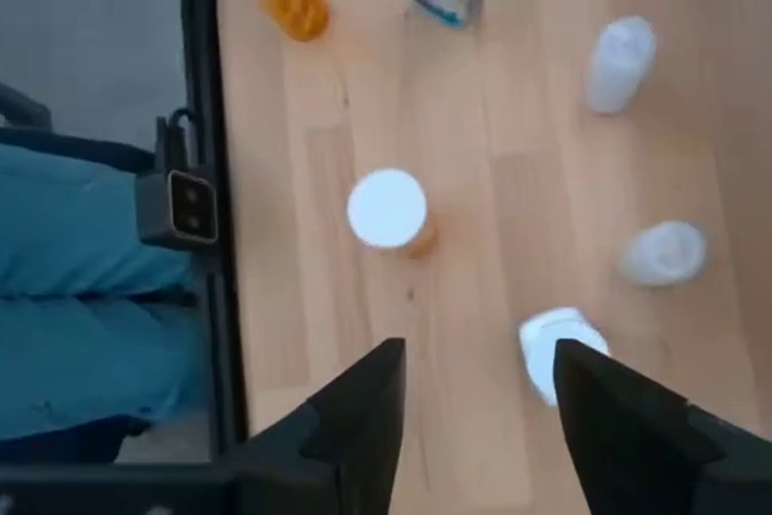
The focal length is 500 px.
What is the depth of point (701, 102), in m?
0.316
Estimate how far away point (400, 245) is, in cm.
27.0
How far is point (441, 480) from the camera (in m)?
0.321
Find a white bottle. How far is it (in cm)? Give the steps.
Location: (622, 58)
Opposite edges: (593, 54), (646, 75)
Size in the image = sqrt((646 - 593)^2 + (75 - 54)^2) = 57 px
Actual size ≈ 3.2 cm
Depth = focal length * actual size / size in the image = 500 * 3.2 / 57 = 28.1 cm
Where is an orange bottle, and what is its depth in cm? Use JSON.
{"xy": [306, 29], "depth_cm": 34.7}
